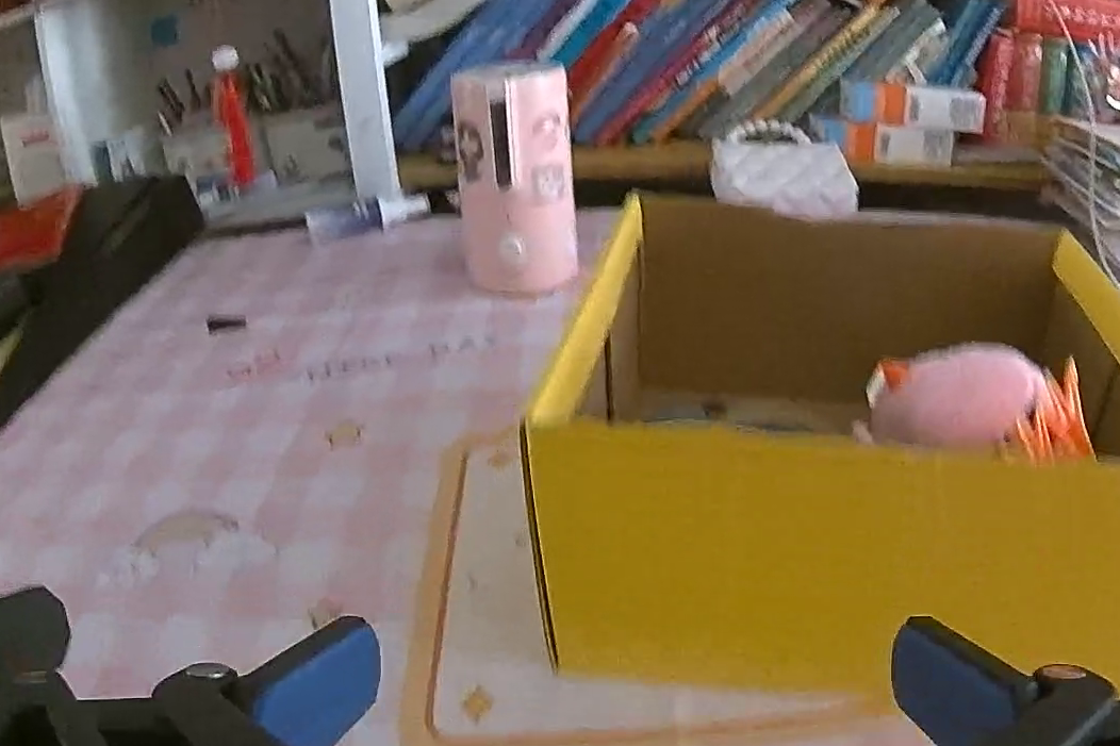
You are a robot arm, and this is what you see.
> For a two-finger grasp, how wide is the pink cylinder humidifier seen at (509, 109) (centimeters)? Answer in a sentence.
The pink cylinder humidifier seen at (509, 109) is approximately 8.0 centimeters in width.
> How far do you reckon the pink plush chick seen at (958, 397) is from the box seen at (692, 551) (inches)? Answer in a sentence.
The segment joining the pink plush chick seen at (958, 397) and the box seen at (692, 551) has a length of 4.0 inches.
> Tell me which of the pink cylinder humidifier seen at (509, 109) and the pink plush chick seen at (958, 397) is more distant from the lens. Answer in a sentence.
Of the pink cylinder humidifier seen at (509, 109) and the pink plush chick seen at (958, 397), the more distant from the viewpoint is the pink cylinder humidifier.
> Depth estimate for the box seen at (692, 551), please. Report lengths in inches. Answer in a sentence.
The camera is separated from the box seen at (692, 551) by 9.8 inches.
